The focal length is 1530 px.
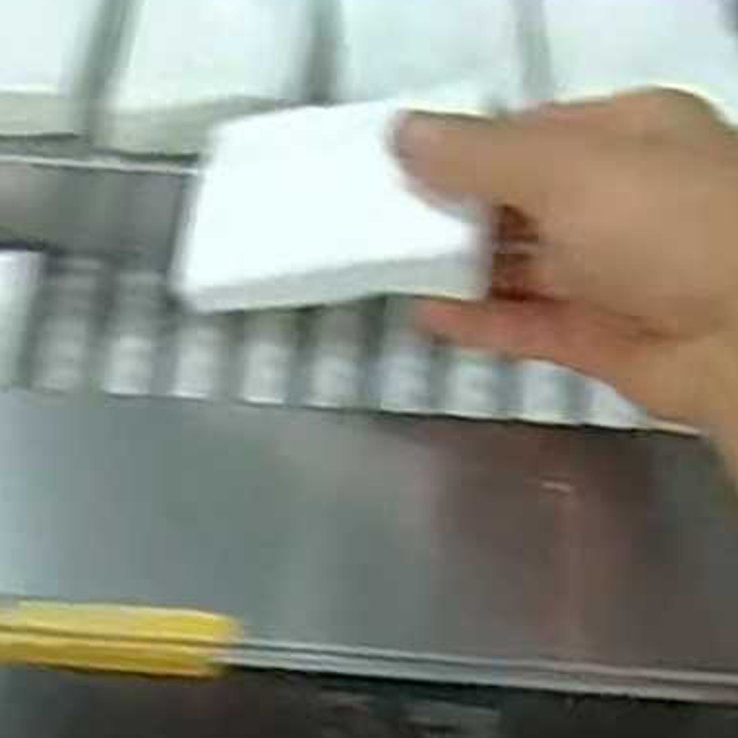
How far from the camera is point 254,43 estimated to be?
1.946 feet

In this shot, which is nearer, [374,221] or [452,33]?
[374,221]

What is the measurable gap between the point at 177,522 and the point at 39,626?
0.533 ft

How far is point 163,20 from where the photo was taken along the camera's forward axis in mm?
598

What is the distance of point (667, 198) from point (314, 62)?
0.209m

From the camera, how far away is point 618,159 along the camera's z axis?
0.431m

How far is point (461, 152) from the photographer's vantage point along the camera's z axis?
1.536ft

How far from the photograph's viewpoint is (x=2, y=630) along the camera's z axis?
441 mm

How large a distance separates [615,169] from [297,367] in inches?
8.09

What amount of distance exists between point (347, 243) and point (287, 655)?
131mm

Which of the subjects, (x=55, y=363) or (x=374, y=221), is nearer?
(x=374, y=221)

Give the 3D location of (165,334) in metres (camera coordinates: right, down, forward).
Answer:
(-0.081, -0.014, 0.611)

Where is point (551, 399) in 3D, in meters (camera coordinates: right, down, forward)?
(0.070, 0.013, 0.602)

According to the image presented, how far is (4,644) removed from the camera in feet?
1.440

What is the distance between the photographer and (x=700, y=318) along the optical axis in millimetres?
419

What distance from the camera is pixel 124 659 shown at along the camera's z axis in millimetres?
443

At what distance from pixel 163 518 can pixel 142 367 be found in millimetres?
61

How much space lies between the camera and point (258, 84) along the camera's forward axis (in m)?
0.583

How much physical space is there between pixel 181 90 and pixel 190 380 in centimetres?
10.9

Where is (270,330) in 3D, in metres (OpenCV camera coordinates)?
(-0.040, -0.015, 0.613)
